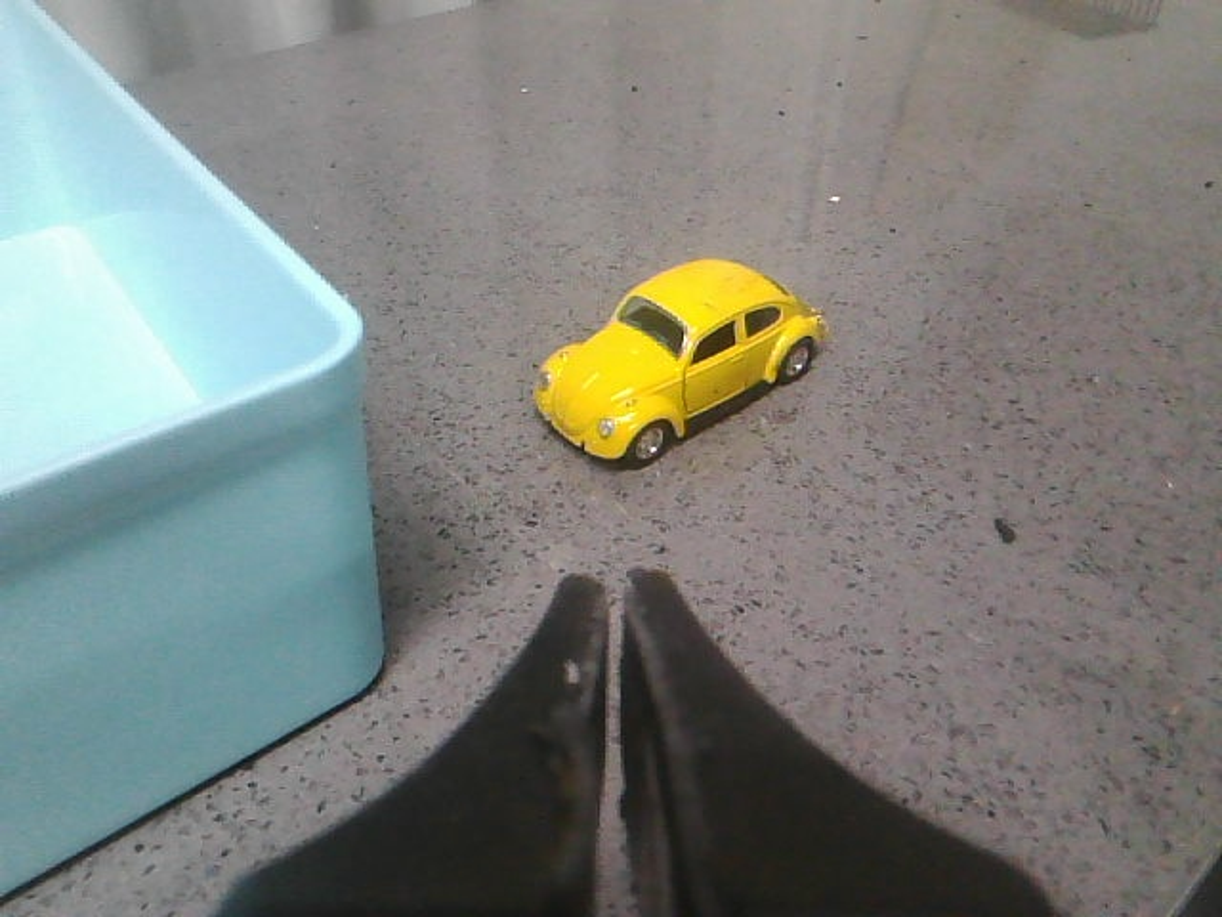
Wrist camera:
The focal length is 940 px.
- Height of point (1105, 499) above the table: 0 inches.
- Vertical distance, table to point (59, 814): 1 inch.
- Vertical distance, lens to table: 8 inches.
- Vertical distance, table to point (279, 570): 2 inches.
